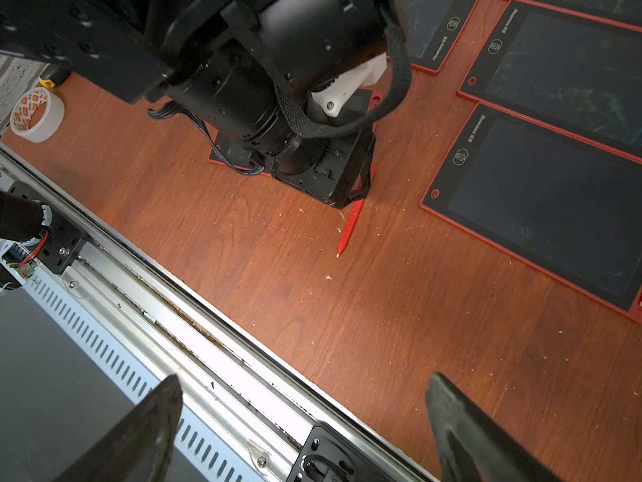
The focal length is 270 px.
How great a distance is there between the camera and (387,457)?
273mm

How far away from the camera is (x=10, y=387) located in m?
0.36

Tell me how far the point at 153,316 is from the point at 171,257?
75mm

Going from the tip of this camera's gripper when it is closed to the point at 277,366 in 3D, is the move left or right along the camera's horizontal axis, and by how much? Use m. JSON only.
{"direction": "left", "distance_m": 0.047}

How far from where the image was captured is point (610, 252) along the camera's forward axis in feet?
0.92

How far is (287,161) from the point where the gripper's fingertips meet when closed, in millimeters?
145

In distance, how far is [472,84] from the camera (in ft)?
1.10

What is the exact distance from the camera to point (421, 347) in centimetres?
28.9

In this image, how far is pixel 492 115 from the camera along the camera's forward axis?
32.5 centimetres

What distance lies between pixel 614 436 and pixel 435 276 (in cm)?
19.0

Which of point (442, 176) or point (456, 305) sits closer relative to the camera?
point (456, 305)

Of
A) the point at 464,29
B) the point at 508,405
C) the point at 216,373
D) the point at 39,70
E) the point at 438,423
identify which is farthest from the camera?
the point at 39,70

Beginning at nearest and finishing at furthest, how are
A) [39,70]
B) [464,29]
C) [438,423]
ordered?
[438,423]
[464,29]
[39,70]

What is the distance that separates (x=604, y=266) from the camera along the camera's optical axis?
0.28 metres

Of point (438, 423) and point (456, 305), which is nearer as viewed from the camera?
point (438, 423)

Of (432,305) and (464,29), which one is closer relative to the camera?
(432,305)

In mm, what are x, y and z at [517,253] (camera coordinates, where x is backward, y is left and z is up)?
(-292, -205, -12)

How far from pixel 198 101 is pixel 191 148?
287mm

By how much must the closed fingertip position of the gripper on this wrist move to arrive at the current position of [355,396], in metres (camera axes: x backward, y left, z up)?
(-0.194, -0.040, -0.103)

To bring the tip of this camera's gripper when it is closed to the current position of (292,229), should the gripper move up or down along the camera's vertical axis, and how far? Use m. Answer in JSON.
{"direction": "up", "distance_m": 0.063}

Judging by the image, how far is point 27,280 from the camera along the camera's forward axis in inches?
15.31

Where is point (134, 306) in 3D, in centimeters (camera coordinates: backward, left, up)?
(-35.6, 25.5, -8.2)

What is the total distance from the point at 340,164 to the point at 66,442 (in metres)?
0.46

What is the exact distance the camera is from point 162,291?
350 mm

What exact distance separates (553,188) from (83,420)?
61.2cm

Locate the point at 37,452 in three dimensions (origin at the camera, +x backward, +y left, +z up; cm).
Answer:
(-32.9, 36.2, -25.2)

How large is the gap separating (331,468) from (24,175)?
62.3cm
